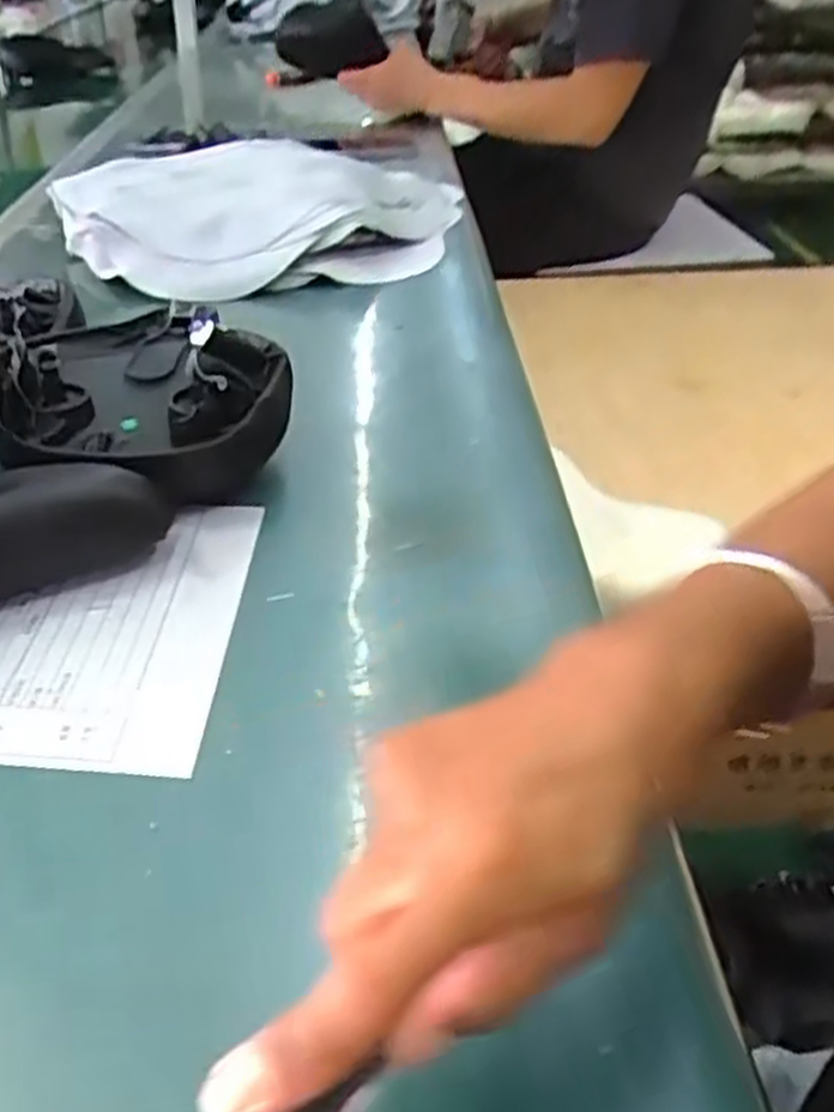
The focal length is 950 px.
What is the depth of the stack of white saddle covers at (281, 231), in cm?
96.9
